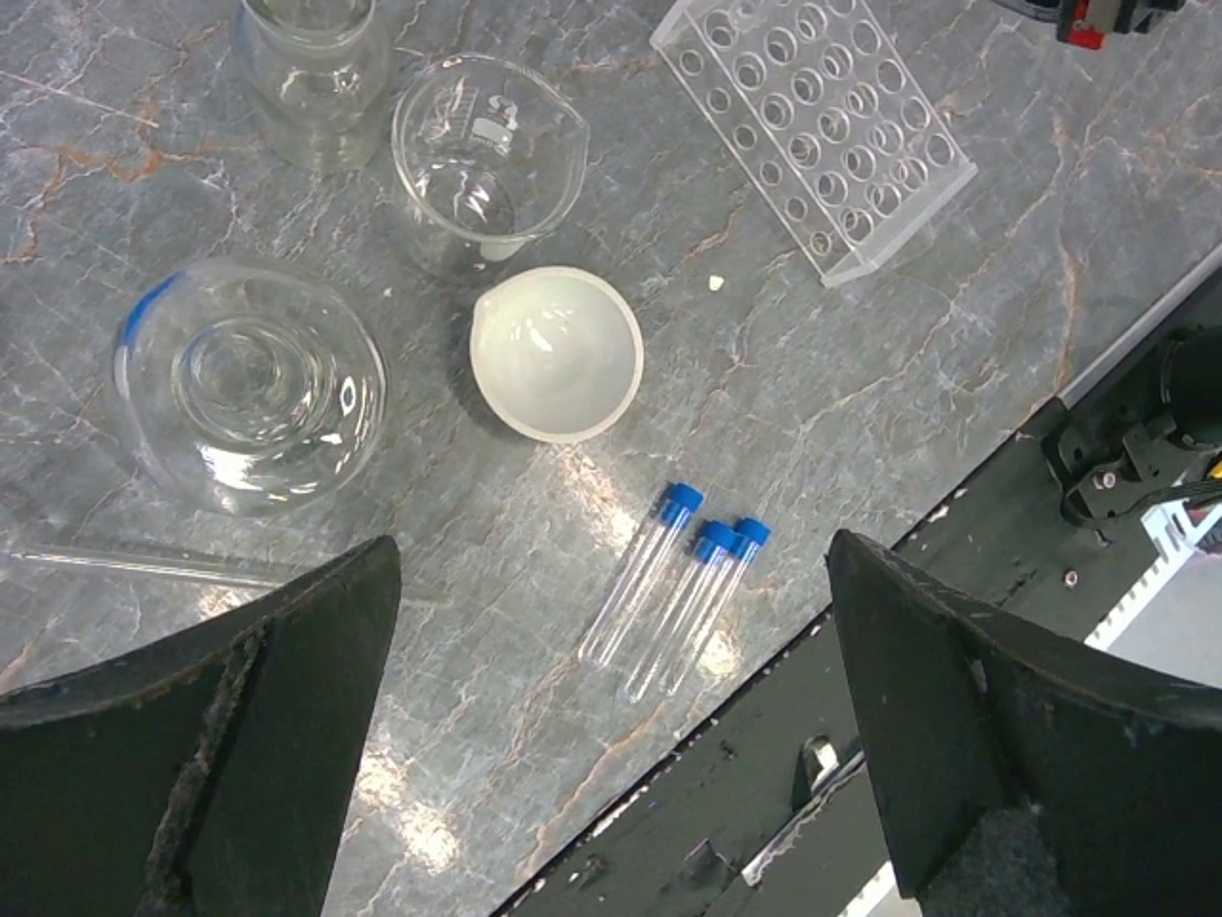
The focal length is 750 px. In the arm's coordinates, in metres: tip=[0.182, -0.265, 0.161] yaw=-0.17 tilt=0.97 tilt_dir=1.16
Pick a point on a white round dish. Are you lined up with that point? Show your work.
White round dish: at (558, 352)
Where the gripper would land, going straight down: (491, 527)
Offset right in the picture ≈ 0.022 m
Offset up in the picture ≈ 0.067 m
Picture right, in the arm's axes = (cos(yaw), sin(yaw)) = (cos(-0.17), sin(-0.17)) = (0.986, -0.169)
Picture up, in the arm's axes = (-sin(yaw), cos(yaw)) = (0.169, 0.986)
Move = offset right · picture right + offset up · picture up = 0.022 · (0.986, -0.169) + 0.067 · (0.169, 0.986) = (0.033, 0.062) m
Target = tip + move = (0.182, -0.265) + (0.033, 0.062) = (0.215, -0.203) m
Length of the move = √(0.033² + 0.062²) = 0.070 m
Lined up (within 0.02 m)? 0.070 ≥ 0.02, so no
